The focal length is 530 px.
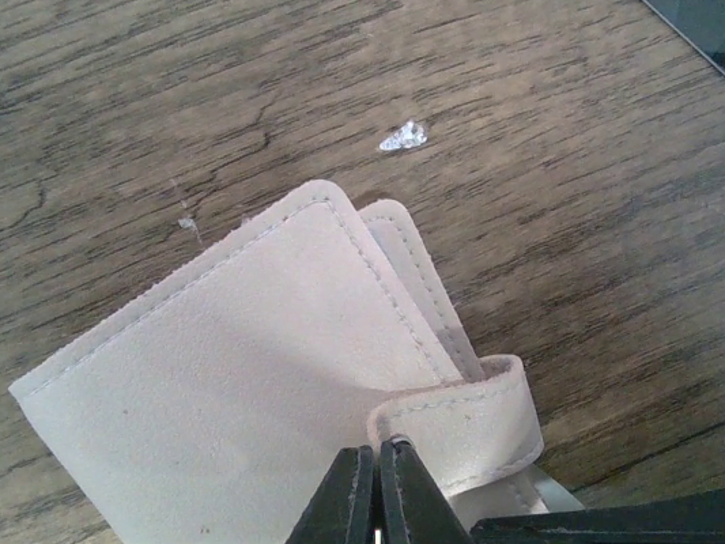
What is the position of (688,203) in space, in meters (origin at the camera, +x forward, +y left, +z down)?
(0.123, -0.077, -0.016)

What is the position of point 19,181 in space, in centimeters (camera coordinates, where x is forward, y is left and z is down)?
(10.4, 6.6, -1.8)

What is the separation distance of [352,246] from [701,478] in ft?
0.364

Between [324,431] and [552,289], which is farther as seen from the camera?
[552,289]

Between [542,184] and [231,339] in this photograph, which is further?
[542,184]

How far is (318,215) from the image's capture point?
94mm

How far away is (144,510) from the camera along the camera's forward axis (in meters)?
0.098

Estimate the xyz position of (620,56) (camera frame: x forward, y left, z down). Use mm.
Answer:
(117, -57, -48)

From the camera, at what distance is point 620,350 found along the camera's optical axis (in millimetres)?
125

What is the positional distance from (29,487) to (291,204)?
82 mm

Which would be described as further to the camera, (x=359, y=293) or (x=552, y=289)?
(x=552, y=289)

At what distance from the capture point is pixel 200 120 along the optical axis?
0.107 metres

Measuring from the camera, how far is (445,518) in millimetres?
65

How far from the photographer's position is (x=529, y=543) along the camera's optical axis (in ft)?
0.314

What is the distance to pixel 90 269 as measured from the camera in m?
0.107

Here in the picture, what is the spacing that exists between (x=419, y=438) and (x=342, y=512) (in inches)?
1.46

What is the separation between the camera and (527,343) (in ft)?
0.398

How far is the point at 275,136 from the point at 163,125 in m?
0.022

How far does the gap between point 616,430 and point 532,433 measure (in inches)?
1.23

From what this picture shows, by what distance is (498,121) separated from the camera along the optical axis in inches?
4.53

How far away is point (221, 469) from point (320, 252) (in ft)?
0.145
